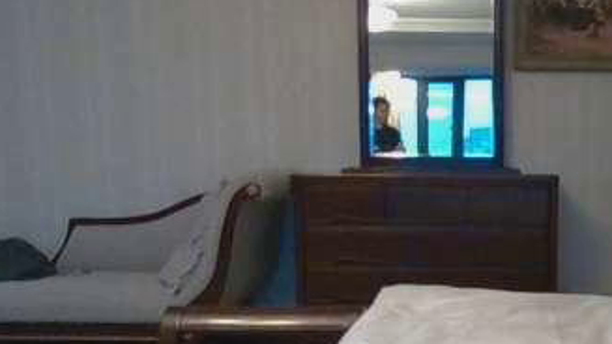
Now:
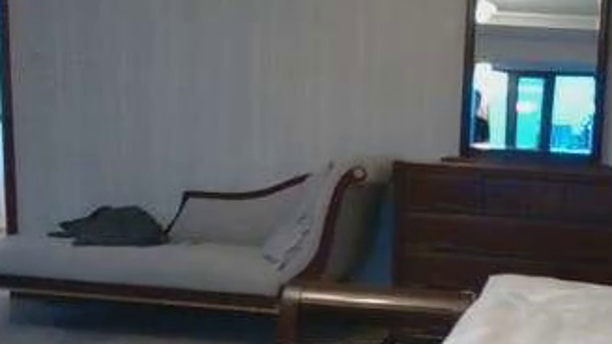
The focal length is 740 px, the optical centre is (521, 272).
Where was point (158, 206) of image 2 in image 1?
[41, 236]
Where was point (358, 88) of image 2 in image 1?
[250, 103]
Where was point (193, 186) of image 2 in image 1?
[80, 212]
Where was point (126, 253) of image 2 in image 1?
[5, 288]
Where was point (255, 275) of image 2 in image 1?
[150, 303]
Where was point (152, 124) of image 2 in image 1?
[30, 150]
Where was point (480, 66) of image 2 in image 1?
[383, 74]
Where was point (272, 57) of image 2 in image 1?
[156, 74]
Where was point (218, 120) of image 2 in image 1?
[102, 143]
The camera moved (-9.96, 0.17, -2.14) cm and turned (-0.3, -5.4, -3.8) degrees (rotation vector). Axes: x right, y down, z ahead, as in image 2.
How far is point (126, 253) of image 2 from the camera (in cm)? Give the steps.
In image 1: (5, 288)
Lens distortion: too large to triangulate
Depth by eye: about 320.8 cm
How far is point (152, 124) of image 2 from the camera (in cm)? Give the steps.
In image 1: (30, 150)
Lens distortion: too large to triangulate
Depth by eye: about 375.4 cm
